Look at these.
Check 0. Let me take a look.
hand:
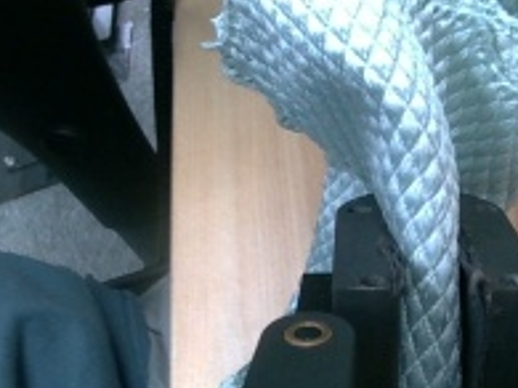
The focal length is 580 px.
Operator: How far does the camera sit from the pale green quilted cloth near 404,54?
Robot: 3.1 inches
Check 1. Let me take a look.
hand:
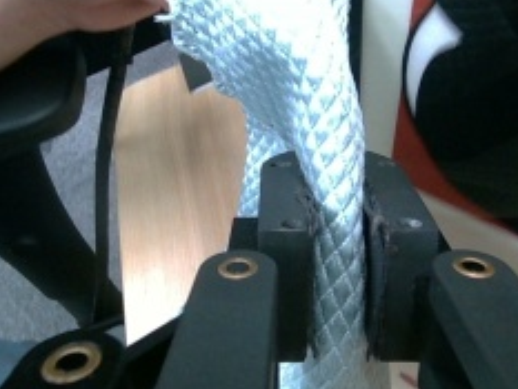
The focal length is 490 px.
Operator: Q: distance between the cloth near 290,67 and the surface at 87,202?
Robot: 48.1 inches
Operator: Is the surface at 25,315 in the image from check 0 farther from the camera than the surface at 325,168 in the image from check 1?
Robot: yes
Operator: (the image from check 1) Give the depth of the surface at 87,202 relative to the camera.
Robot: 48.3 inches
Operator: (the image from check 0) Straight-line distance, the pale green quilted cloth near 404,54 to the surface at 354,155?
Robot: 0.7 inches
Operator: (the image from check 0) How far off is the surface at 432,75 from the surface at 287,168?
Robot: 5.4 inches
